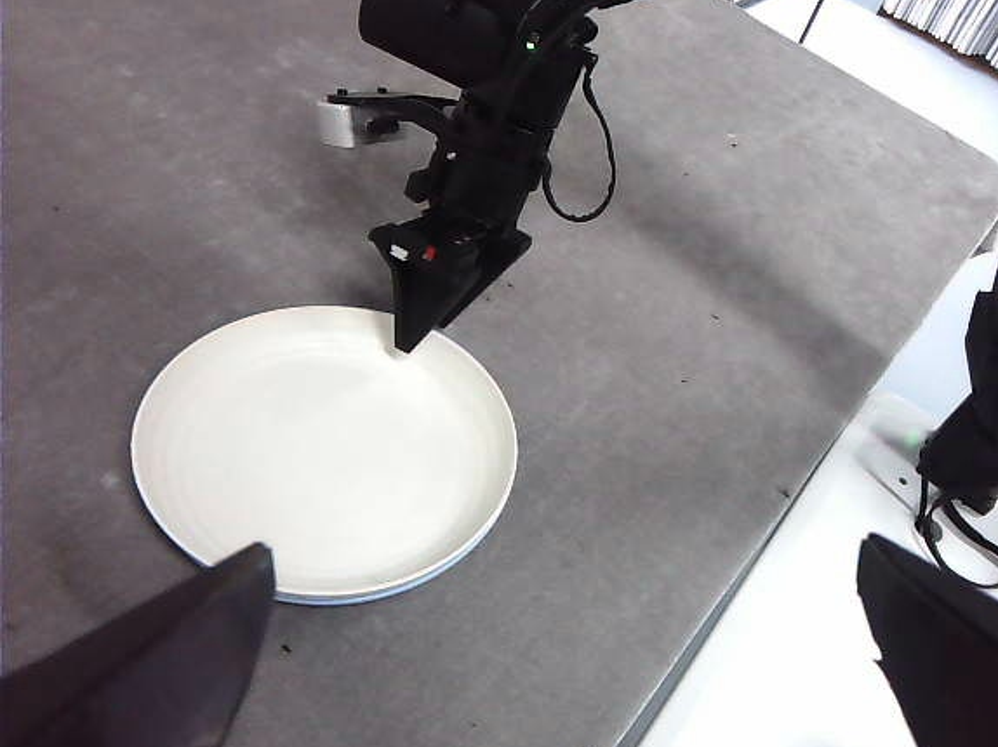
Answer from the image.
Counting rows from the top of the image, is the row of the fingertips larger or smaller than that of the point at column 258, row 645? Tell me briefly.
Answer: The row number is smaller for the fingertips.
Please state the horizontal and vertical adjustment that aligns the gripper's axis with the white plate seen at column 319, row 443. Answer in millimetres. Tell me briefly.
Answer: Move 150 millimetres to the left and 134 millimetres down.
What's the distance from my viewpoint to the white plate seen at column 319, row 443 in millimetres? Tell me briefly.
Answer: About 469 millimetres from the camera.
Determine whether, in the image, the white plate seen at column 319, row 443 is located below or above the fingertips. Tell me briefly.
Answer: In the image, the white plate seen at column 319, row 443 is above the fingertips.
